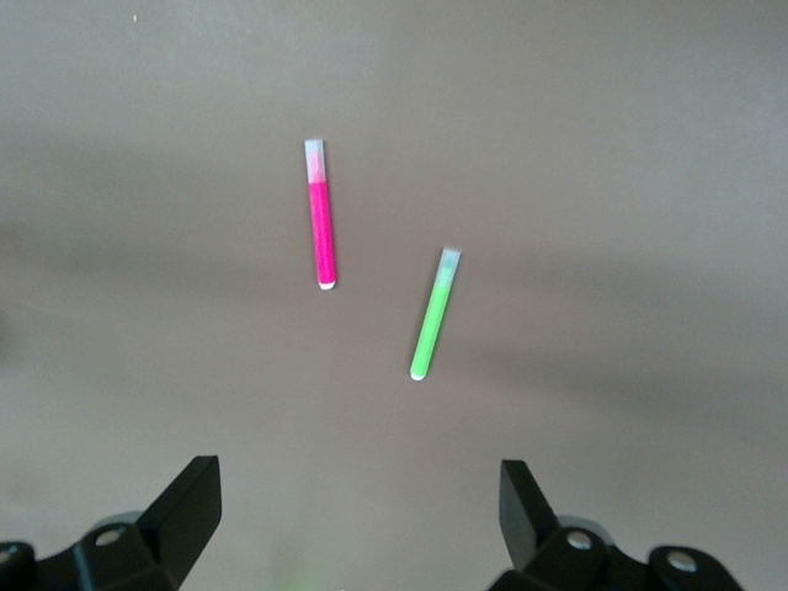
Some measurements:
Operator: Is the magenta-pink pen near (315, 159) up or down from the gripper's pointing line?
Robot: up
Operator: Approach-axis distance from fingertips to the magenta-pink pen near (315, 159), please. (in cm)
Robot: 26.5
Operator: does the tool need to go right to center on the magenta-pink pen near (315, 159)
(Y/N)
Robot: N.
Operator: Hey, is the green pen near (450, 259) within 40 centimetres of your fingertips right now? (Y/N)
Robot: Y.
